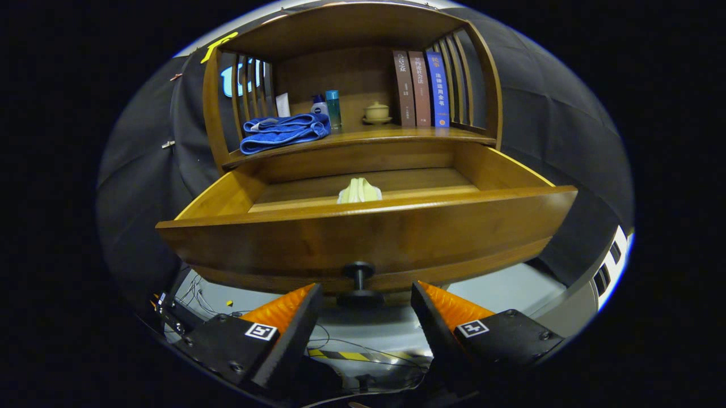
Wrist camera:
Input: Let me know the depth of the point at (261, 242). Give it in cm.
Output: 12.8 centimetres.
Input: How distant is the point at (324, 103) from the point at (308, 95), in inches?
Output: 4.0 inches.
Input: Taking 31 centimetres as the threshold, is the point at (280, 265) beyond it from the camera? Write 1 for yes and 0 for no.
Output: 0
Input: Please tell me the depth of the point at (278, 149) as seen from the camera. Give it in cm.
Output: 28.3 centimetres.
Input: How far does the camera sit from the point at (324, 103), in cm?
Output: 45.5 centimetres.
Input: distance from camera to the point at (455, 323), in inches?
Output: 2.9 inches.
